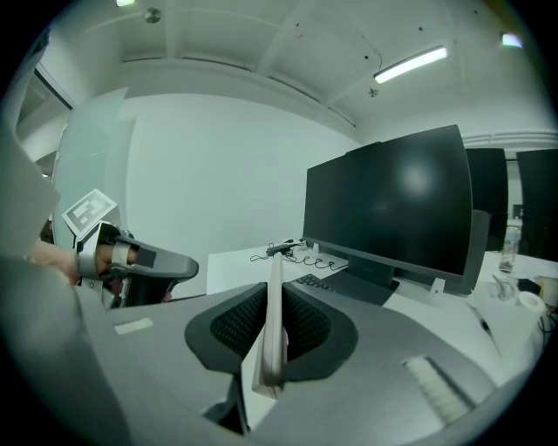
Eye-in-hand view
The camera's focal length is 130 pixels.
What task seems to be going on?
Handling a thin object at a desk
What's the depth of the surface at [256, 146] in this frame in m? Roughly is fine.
1.4 metres, roughly.
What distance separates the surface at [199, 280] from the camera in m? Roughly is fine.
Around 1.2 metres.
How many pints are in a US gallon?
Eight pints
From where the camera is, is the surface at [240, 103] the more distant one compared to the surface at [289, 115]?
No.
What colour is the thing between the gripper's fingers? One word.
White
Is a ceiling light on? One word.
Yes
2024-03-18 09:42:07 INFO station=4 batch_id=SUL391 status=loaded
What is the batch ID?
The batch ID is SUL391.
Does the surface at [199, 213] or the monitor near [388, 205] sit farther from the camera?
The surface at [199, 213].
